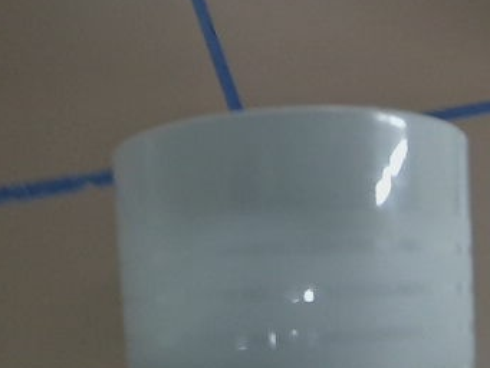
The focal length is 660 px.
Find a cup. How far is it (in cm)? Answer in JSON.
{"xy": [293, 239], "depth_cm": 10.4}
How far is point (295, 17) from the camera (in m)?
0.481
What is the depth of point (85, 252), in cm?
34.9
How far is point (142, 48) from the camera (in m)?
0.423
